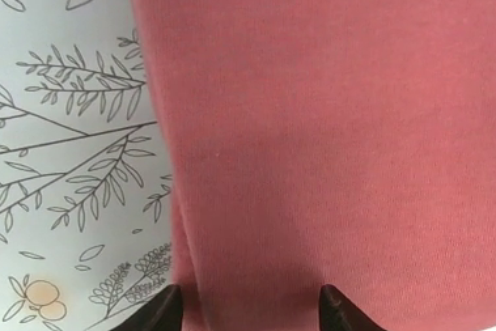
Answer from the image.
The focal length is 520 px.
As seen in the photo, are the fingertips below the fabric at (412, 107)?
yes
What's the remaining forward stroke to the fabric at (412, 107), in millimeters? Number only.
38
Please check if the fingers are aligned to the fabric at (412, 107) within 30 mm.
no
